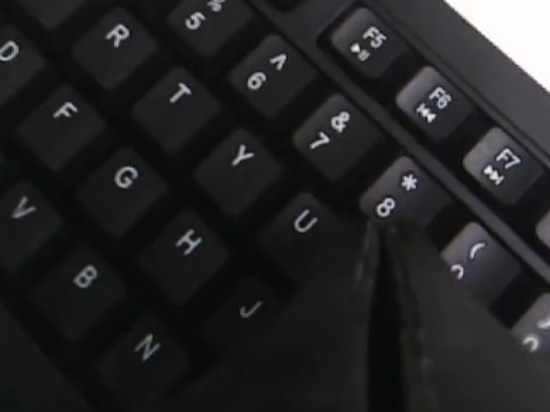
- From this vantage point, how far off is the keyboard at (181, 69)? [centimetres]
- 14.8cm.
- Which way, up or down in the wrist camera picture, should the jaws move so they point straight at the keyboard?
- Up.
- left shift needed to align gripper with the keyboard?
- Yes.
